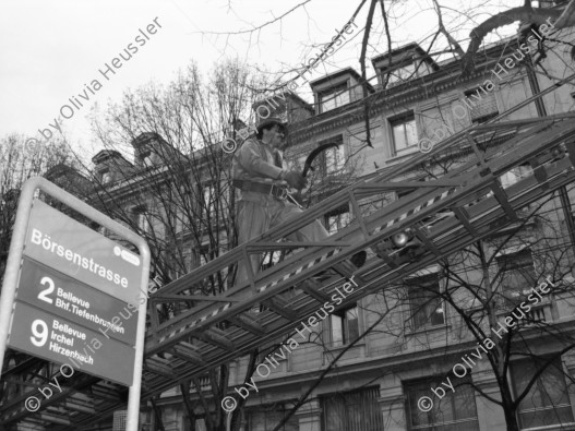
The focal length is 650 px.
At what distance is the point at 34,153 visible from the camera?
59.9 ft

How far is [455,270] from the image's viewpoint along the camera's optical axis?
19.8 m

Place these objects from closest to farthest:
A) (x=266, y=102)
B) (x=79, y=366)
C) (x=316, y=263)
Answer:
(x=79, y=366), (x=316, y=263), (x=266, y=102)

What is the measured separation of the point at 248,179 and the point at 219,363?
254 cm

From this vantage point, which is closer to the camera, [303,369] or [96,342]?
[96,342]

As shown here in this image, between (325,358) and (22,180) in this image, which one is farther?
(325,358)

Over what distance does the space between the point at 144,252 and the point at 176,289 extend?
2609mm

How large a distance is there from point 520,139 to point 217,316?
4141 mm

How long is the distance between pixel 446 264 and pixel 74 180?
9.47 metres

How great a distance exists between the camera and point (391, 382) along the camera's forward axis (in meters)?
21.9

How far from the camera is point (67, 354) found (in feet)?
15.4

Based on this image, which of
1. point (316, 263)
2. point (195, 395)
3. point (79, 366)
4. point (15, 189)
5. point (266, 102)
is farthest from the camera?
point (195, 395)

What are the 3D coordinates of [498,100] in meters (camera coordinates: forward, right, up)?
(23.75, 7.76, 4.22)

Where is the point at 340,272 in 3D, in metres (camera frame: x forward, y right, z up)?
(7.93, 0.66, -0.70)

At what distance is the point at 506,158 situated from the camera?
7.15 metres

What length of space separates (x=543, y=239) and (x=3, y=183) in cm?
1463

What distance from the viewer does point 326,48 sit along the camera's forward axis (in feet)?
25.5

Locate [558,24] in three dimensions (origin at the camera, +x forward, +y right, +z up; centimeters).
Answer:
(569, 239, 169)

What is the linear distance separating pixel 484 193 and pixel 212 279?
25.0 ft

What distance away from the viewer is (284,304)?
8.21 metres

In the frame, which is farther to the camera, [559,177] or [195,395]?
[195,395]

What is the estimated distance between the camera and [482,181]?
7097 millimetres

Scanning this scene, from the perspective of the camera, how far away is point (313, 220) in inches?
312
